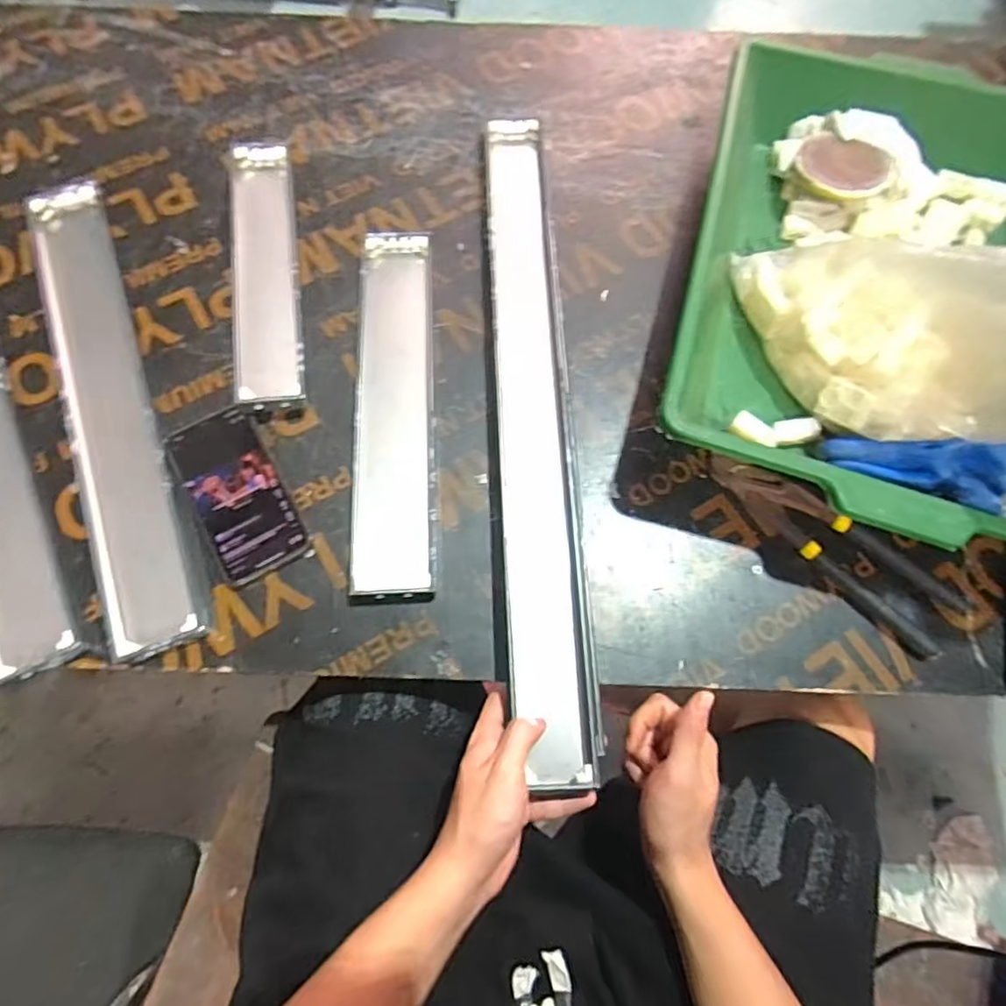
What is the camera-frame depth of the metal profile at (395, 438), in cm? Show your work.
Opposite edges: (391, 234), (391, 596)
True size across the line of sight ≈ 33.4 cm
Size in the image = 596 − 234 = 362 px
Focal length ≈ 620 px
Distance = focal length × true size / size in the image = 620 × 33.4 / 362 = 57.2 cm
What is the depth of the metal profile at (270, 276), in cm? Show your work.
Opposite edges: (260, 143), (267, 406)
True size across the line of sight ≈ 26.4 cm
Size in the image = √((267 − 260)² + (406 − 143)²) = 263 px
Distance = focal length × true size / size in the image = 620 × 26.4 / 263 = 62.2 cm
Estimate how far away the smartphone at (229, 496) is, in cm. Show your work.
Opposite edges: (199, 420), (274, 571)
True size across the line of sight ≈ 14.5 cm
Size in the image = √((274 − 199)² + (571 − 420)²) = 169 px
Distance = focal length × true size / size in the image = 620 × 14.5 / 169 = 53.2 cm
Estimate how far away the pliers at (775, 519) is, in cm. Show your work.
Opposite edges: (710, 457), (938, 655)
True size across the line of sight ≈ 25.7 cm
Size in the image = √((938 − 710)² + (655 − 457)²) = 302 px
Distance = focal length × true size / size in the image = 620 × 25.7 / 302 = 52.8 cm
